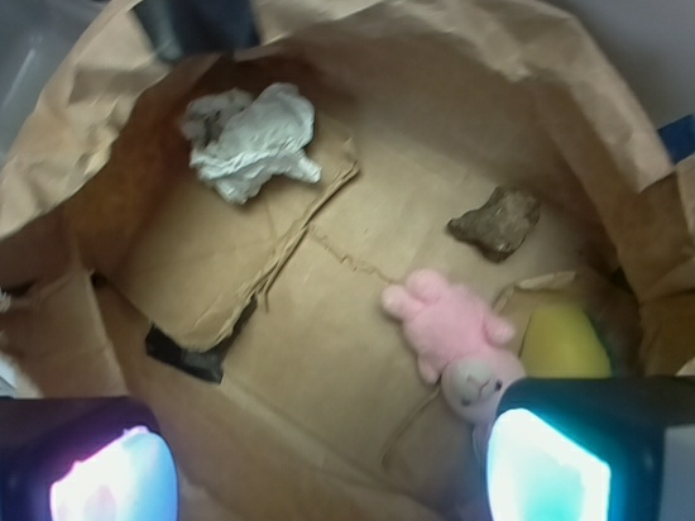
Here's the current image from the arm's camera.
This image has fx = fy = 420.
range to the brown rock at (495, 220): 199 mm
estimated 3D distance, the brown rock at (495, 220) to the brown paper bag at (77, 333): 187 mm
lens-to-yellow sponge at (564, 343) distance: 189 mm
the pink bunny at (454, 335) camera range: 190 mm
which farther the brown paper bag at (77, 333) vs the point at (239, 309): the point at (239, 309)
